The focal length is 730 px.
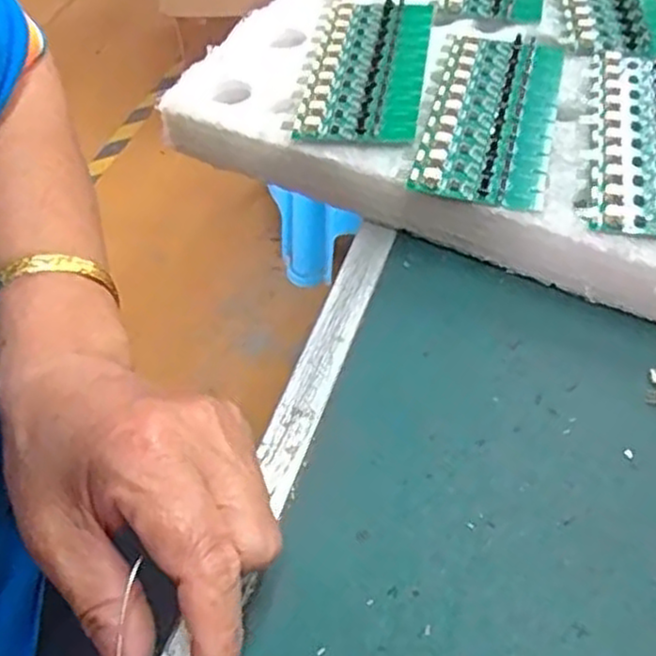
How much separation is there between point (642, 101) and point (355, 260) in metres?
0.170

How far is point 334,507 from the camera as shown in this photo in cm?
28.2

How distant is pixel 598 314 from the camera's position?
0.337 meters

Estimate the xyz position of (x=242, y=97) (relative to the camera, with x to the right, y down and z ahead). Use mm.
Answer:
(-48, -129, 407)

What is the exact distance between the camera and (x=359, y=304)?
0.344 metres

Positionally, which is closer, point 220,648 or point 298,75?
point 220,648

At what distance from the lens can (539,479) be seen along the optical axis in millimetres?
285

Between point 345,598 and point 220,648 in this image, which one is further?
point 345,598

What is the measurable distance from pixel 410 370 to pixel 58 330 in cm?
14.8

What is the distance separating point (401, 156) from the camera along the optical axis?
0.353 meters

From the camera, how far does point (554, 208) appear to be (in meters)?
0.333

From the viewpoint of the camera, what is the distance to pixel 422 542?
0.271 m

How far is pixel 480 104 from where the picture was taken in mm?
379

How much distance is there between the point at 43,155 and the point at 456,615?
0.261 metres

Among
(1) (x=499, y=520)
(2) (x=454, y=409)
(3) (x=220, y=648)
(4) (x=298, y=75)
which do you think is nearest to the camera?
(3) (x=220, y=648)

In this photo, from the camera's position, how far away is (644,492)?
28.1 centimetres

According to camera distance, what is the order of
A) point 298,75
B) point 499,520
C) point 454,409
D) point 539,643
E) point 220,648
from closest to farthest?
point 220,648 < point 539,643 < point 499,520 < point 454,409 < point 298,75

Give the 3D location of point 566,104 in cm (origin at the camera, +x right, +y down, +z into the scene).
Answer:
(12.7, -11.9, 38.5)

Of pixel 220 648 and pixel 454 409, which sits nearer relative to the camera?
pixel 220 648

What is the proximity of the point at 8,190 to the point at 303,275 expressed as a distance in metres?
1.082

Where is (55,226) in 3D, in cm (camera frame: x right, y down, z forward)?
(-12.0, -4.5, 32.1)

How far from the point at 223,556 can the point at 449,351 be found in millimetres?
153
